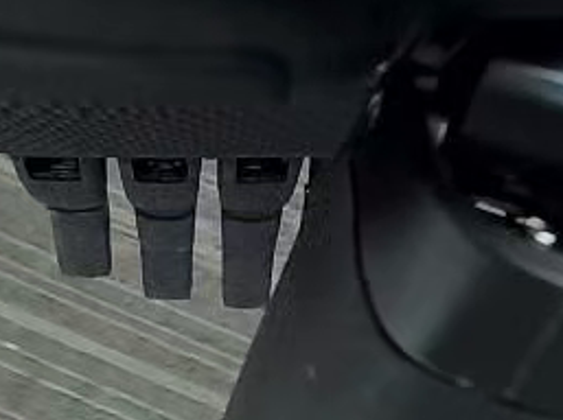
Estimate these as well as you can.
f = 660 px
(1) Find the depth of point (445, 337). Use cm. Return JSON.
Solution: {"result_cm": 6.8}
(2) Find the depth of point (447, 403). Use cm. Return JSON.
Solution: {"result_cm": 7.1}
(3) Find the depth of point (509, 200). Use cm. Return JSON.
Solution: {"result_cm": 7.0}
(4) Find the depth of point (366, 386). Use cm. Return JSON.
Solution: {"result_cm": 7.4}
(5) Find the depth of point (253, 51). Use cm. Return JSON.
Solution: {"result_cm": 6.3}
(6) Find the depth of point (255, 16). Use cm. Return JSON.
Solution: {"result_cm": 5.9}
